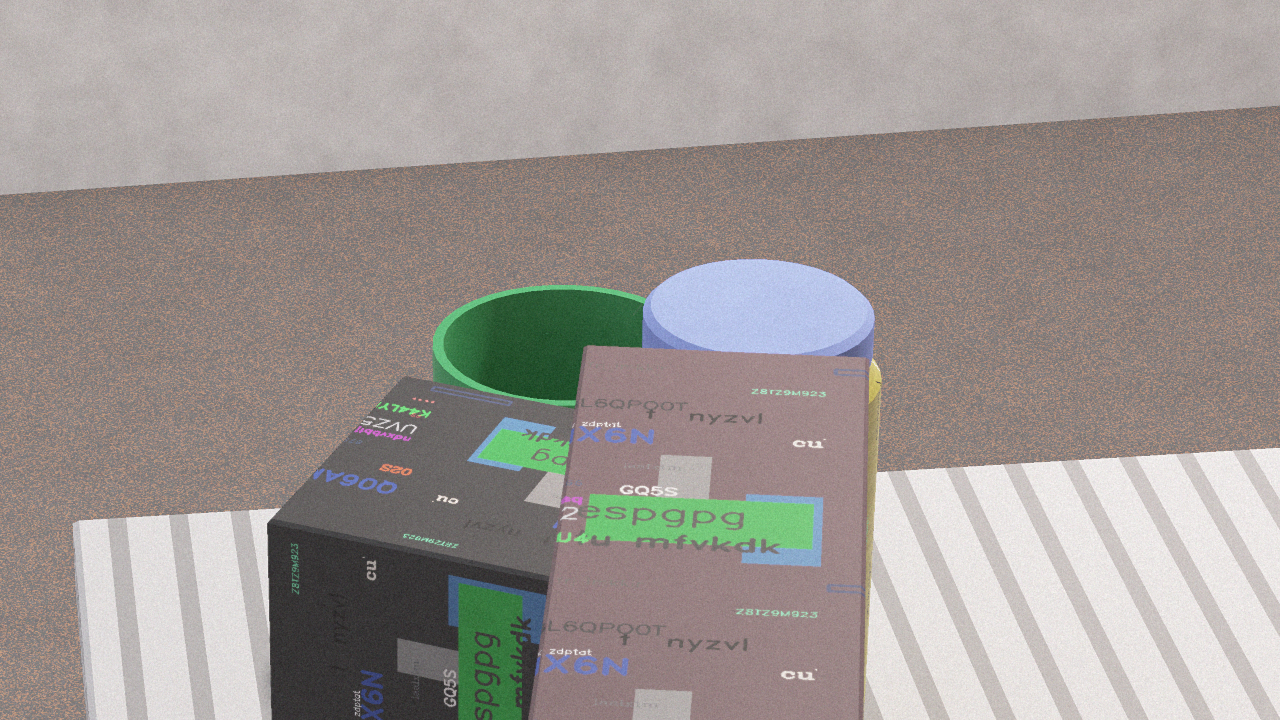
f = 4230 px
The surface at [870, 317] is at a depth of 1107 mm.
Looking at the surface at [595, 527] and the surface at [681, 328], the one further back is the surface at [681, 328].
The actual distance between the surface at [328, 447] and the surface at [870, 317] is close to 2031 mm.
